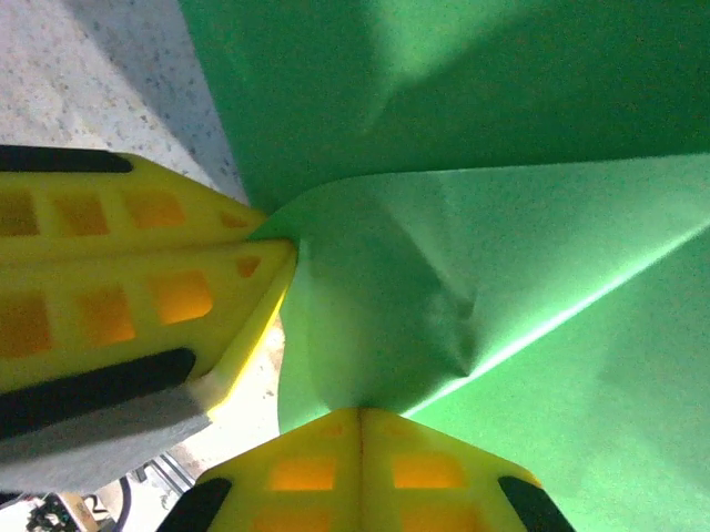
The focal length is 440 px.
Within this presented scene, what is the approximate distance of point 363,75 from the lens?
0.071 metres

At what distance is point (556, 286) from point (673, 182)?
0.019 m

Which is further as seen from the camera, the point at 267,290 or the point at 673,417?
the point at 267,290

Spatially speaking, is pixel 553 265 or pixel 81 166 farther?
pixel 81 166

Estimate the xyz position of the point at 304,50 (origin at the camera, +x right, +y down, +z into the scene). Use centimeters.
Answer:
(-0.9, -3.9, 7.6)

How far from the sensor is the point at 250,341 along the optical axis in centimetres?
7.8

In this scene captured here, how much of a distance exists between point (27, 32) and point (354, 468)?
181 millimetres

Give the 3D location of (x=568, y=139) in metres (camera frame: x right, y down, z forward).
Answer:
(0.027, -0.017, 0.055)

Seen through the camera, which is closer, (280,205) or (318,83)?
(318,83)

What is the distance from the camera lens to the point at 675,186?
0.049 meters

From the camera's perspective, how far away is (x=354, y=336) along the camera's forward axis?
3.43 inches

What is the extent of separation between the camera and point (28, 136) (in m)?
0.197

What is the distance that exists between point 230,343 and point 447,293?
3.7 cm

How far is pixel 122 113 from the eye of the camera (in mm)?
129

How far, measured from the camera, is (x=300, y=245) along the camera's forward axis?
0.091 metres

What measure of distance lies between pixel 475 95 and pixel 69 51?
5.39 inches

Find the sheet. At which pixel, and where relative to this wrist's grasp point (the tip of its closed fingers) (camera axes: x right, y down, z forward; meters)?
[499,111], offset (0.018, -0.056, -0.034)

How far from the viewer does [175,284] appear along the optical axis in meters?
0.076
